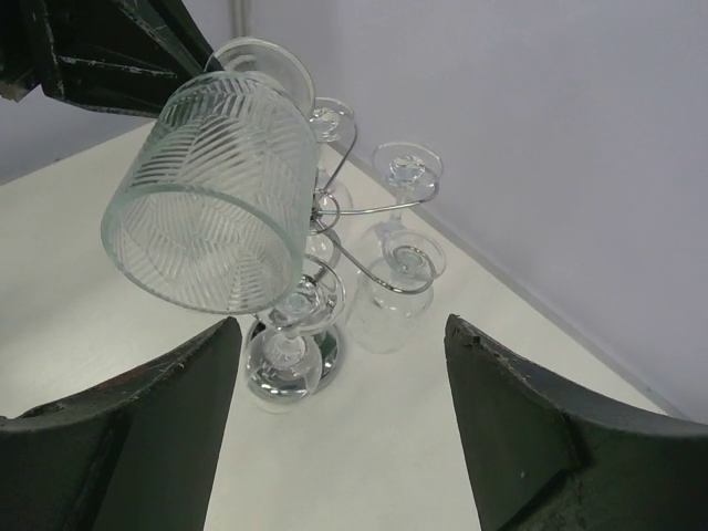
true width of the bowl @ [210, 189]: 67 mm.
